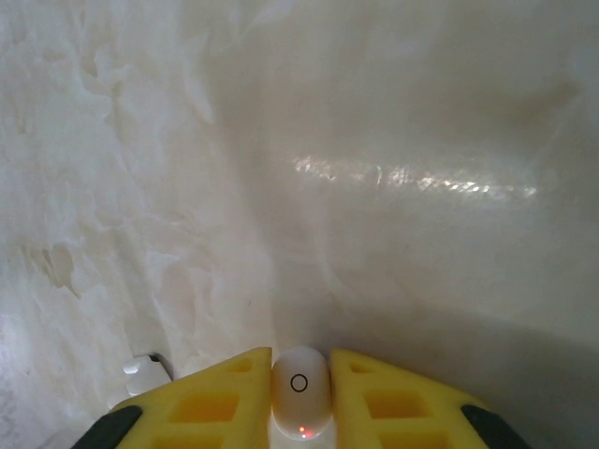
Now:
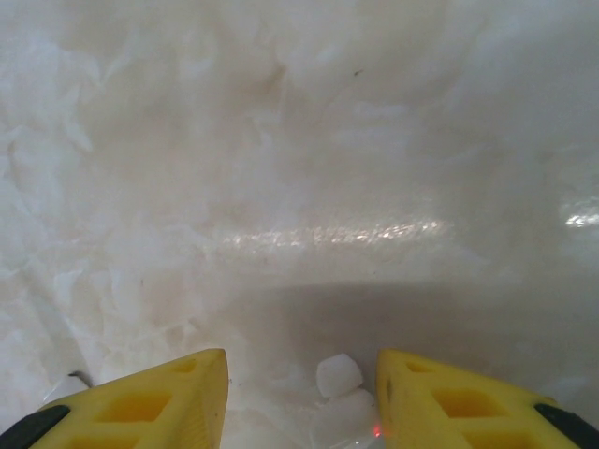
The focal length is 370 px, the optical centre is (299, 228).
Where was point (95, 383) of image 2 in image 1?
[177, 376]
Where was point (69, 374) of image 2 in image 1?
[151, 356]
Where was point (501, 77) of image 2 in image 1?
out of view
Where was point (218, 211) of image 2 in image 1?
[378, 265]
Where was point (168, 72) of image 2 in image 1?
[347, 42]
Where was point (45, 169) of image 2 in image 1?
[151, 127]
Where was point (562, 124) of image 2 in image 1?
out of view
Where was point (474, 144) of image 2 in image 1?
out of view
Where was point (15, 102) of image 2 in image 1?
[127, 33]
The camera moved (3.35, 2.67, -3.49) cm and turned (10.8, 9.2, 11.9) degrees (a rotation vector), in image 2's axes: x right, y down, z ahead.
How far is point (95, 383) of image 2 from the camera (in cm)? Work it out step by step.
In image 1: (177, 376)
Lens distortion: small
Corrected for the turn = (177, 376) rotated by (-10.8, -9.2, -11.9) degrees = (137, 512)
Shift in y = 512 - 383 = 129 px
Pixels from centre = 512 - 228 = 284 px
Depth = (focal length · move down - pixels from centre · move ahead) / shift = (370 · 2.67 - 284 · (-3.49)) / 129 = (987.9 - (-991.16)) / 129 = 1979.06 / 129 = 15.3 cm
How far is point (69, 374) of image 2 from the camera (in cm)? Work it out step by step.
In image 1: (151, 356)
Lens distortion: small
Corrected for the turn = (151, 356) rotated by (-10.8, -9.2, -11.9) degrees = (101, 497)
Shift in y = 497 - 374 = 123 px
Pixels from centre = 497 - 228 = 269 px
Depth = (focal length · move down - pixels from centre · move ahead) / shift = (370 · 2.67 - 269 · (-3.49)) / 123 = (987.9 - (-938.81)) / 123 = 1926.71 / 123 = 15.7 cm
